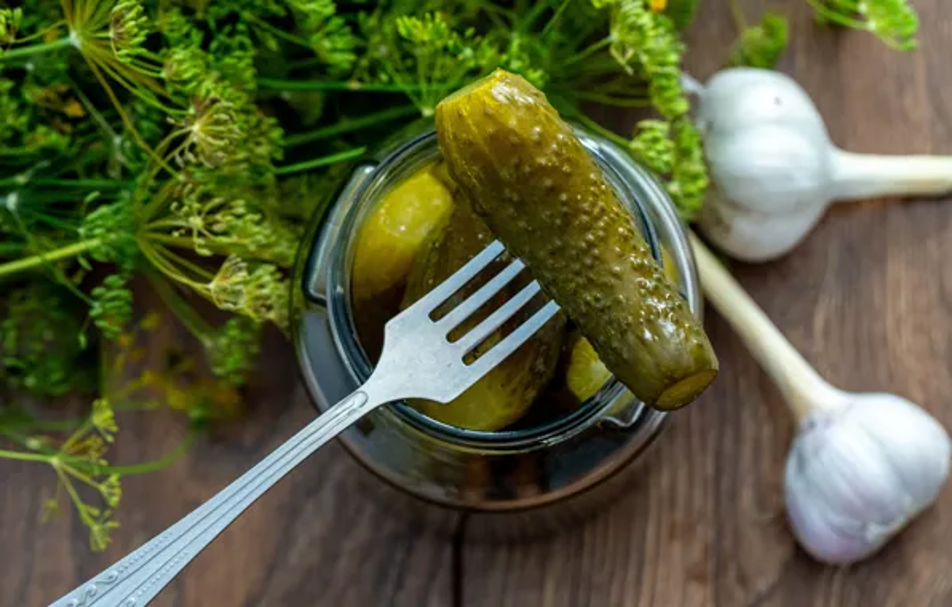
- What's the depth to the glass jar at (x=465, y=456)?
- Roughly 413 mm.
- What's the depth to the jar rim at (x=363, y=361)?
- Roughly 397 mm.
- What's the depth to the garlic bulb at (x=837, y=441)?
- Roughly 505 mm.
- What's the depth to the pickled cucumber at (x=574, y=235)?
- Roughly 372 mm.
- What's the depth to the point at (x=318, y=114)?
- Roughly 490 mm.
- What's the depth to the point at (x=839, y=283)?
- Roughly 529 mm.
